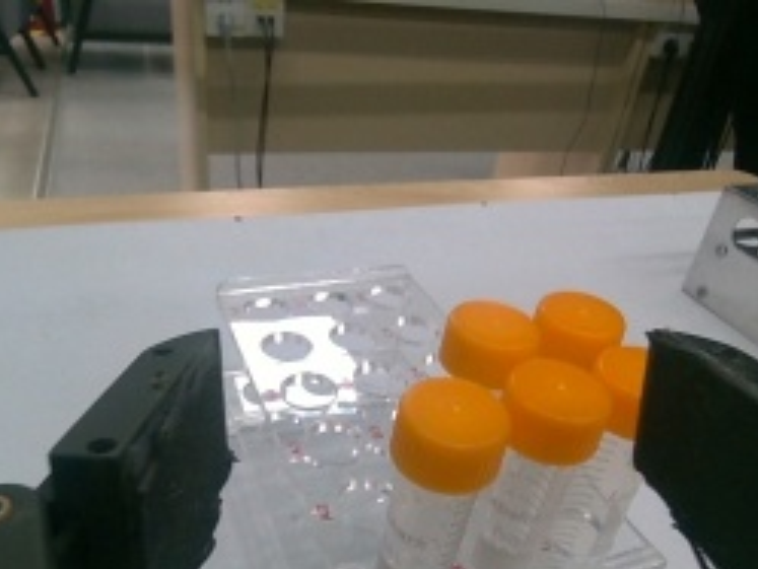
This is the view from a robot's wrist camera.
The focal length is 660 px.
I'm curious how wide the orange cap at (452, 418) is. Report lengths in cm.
1.9 cm
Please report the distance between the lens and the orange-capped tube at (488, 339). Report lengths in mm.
142 mm
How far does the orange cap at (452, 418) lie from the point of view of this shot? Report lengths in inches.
4.7 in
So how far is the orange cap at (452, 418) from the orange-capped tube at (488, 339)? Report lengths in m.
0.029 m
